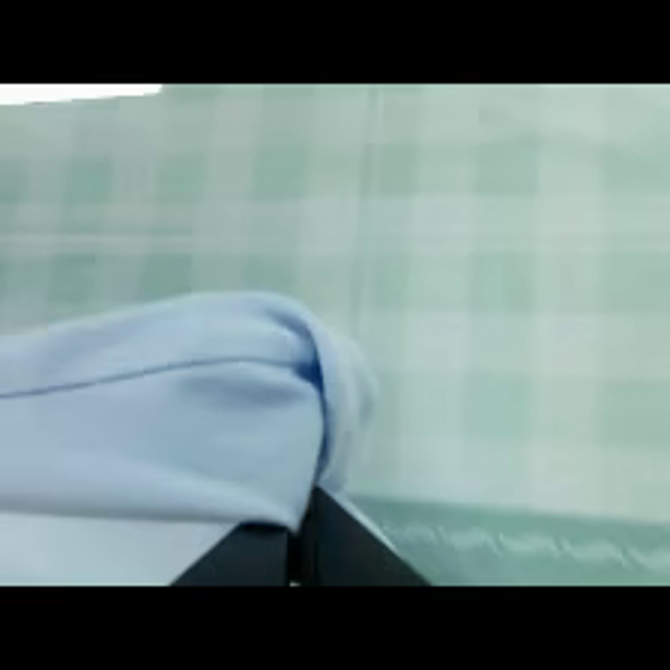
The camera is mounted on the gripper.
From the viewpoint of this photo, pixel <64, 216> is 0.538m away.
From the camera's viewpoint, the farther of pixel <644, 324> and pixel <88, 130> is pixel <88, 130>.
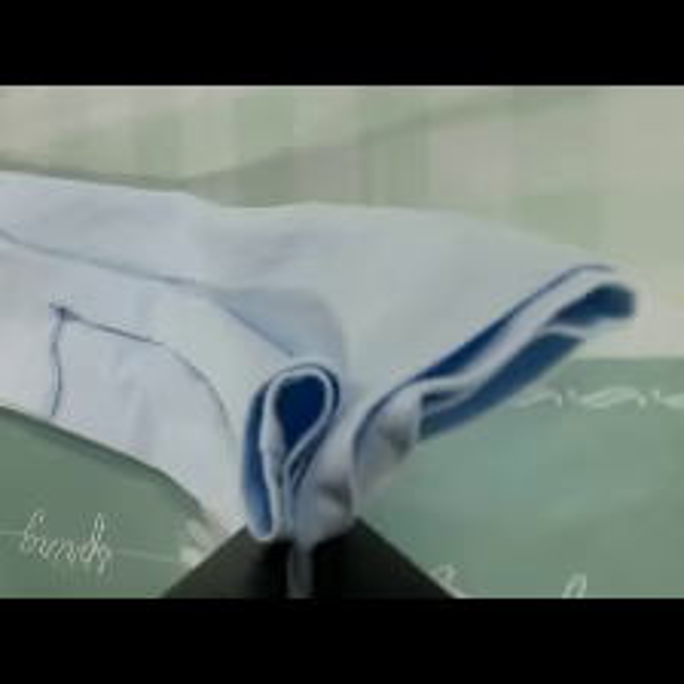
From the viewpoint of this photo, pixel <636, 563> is 0.311m away.
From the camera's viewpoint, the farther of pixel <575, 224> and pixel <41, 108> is pixel <41, 108>.
